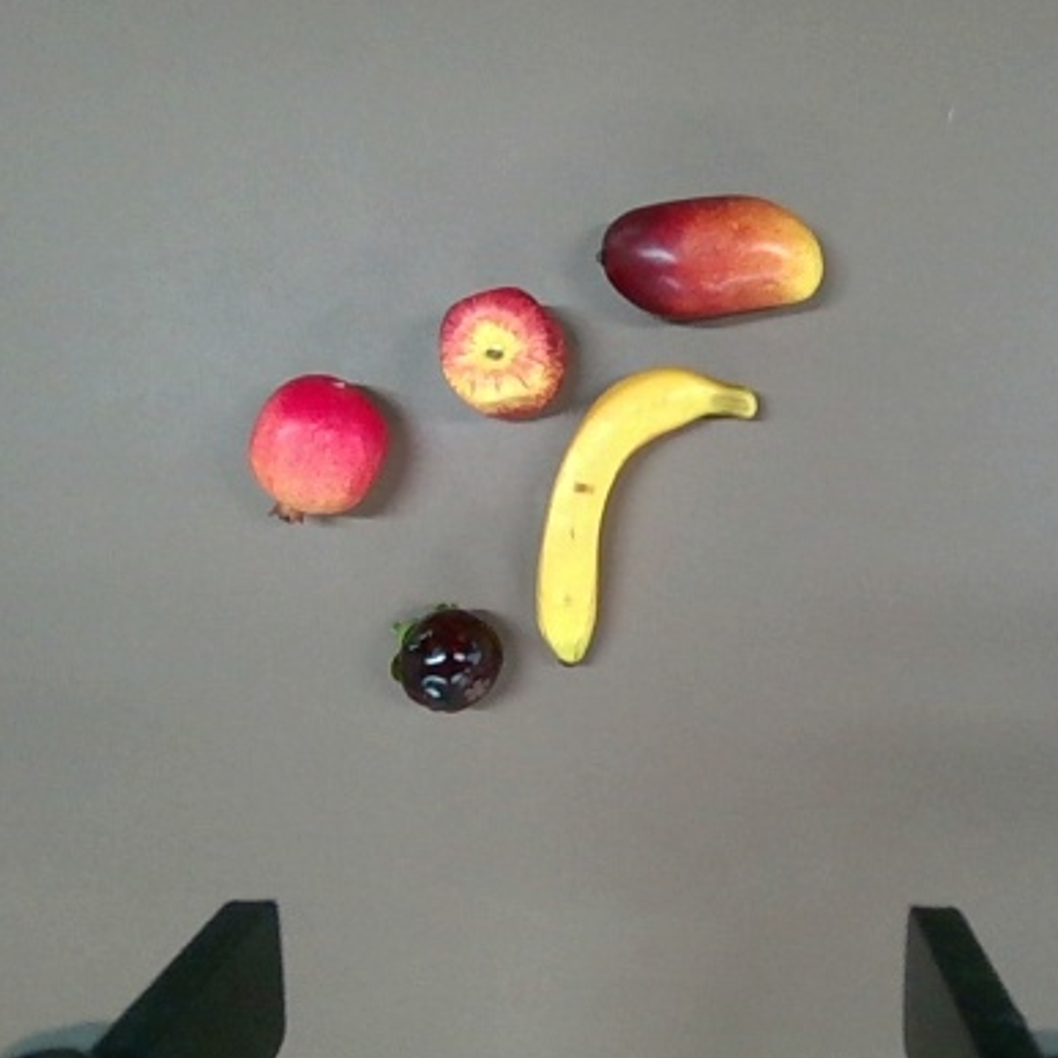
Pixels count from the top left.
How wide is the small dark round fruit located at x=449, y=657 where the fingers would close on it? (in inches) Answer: 2.2 inches.
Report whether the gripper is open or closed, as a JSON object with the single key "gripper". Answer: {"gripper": "open"}
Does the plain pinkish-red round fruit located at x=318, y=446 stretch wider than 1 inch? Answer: Yes.
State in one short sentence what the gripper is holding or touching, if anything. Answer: The gripper isn't holding or touching any object.
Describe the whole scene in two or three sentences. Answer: Five pieces of fruit, possibly artificial, are spread out on a plain grey surface. They include a curved yellow banana, a mango-like fruit shading from dark red to yellow, a red and yellow apple-like fruit, a pinkish-red round fruit, and a small glossy dark fruit with green leaves. Two dark gripper fingers show at the bottom corners of the view.
